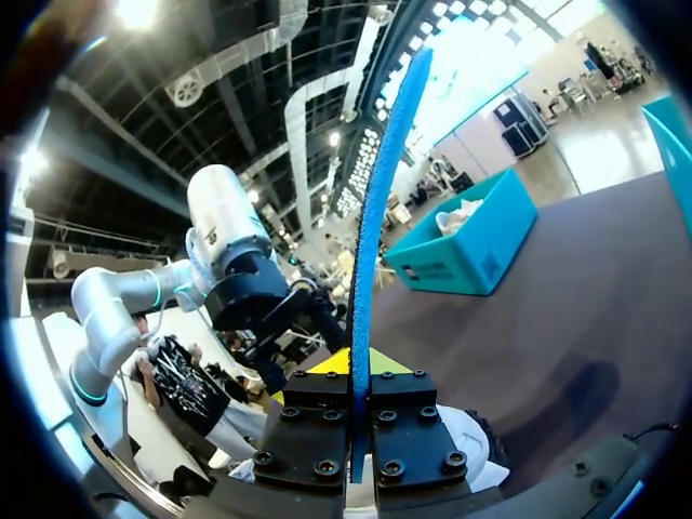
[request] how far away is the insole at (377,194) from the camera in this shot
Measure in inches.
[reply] 2.7 in
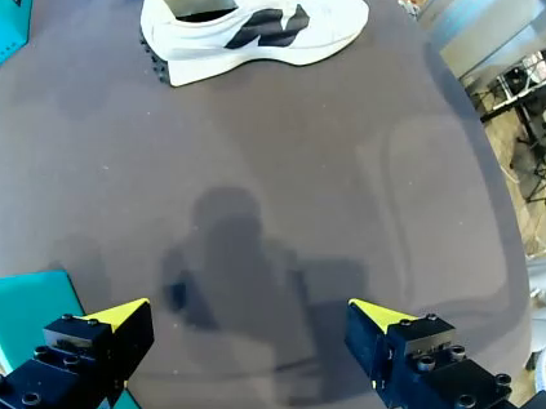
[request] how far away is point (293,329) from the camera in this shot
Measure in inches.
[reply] 10.7 in
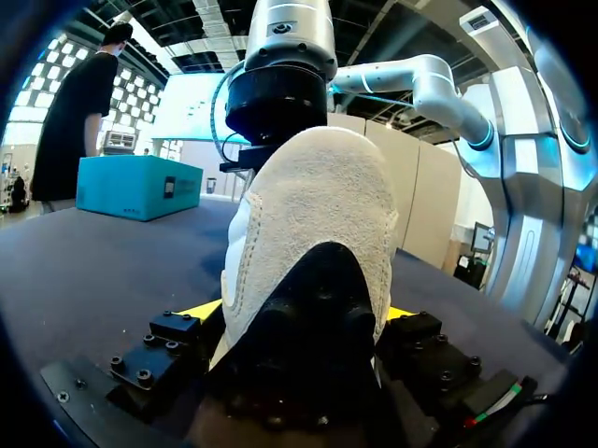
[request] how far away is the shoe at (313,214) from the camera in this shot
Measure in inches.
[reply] 2.9 in
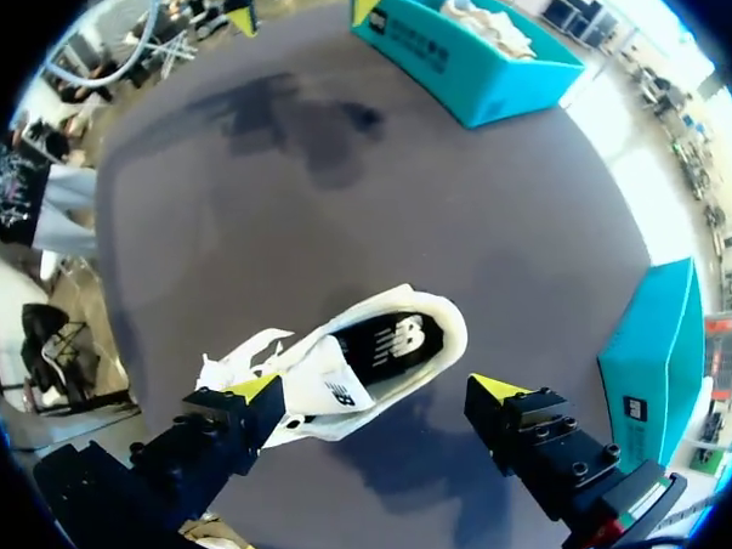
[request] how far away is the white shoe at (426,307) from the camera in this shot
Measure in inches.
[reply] 6.7 in
